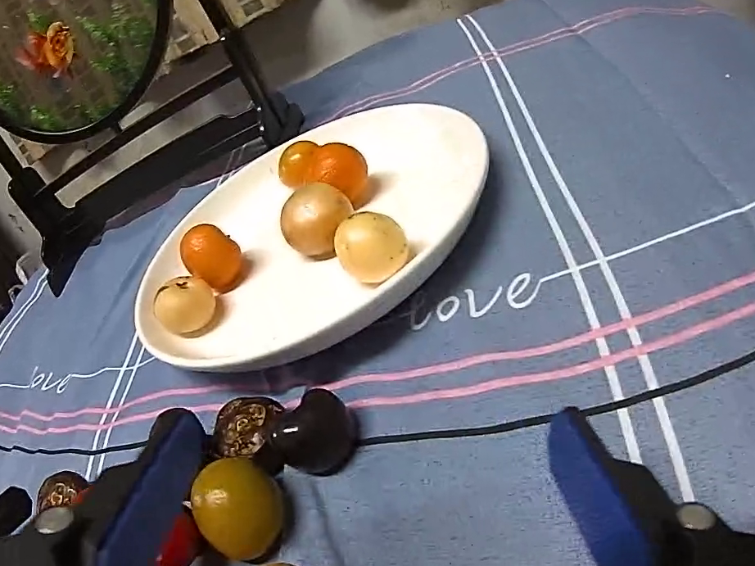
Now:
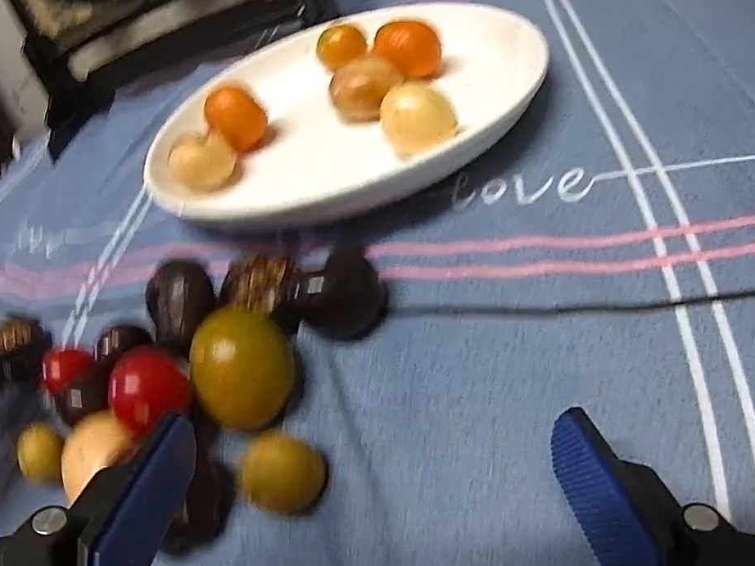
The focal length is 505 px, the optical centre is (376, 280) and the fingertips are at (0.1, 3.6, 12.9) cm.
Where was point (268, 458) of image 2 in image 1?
out of view
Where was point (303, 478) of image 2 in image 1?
out of view
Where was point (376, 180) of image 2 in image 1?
[339, 317]
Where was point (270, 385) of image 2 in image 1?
[263, 521]
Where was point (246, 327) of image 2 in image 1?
[236, 471]
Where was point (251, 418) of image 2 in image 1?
[250, 550]
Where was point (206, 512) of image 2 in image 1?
out of view
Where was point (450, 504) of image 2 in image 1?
out of view
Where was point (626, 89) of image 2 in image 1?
[569, 173]
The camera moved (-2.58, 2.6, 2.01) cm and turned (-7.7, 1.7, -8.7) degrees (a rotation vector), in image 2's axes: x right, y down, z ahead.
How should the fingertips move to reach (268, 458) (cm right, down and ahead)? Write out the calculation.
In image 1: out of view, so can't triangulate
Depth by eye: about 13.7 cm
Right of the camera: about -3.1 cm
Down from the camera: about 5.1 cm
From the fingertips = (right, down, depth) - fingertips = (-3.1, 5.1, 13.7) - (0.1, 3.6, 12.9) = (-3.2, 1.5, 0.8) cm
Between the fingers? maybe
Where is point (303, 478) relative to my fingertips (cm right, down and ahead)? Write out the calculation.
In image 1: out of view, so can't triangulate
Depth by eye: about 13.7 cm
Right of the camera: about -2.1 cm
Down from the camera: about 5.7 cm
From the fingertips = (right, down, depth) - fingertips = (-2.1, 5.7, 13.7) - (0.1, 3.6, 12.9) = (-2.2, 2.1, 0.8) cm
Between the fingers? no
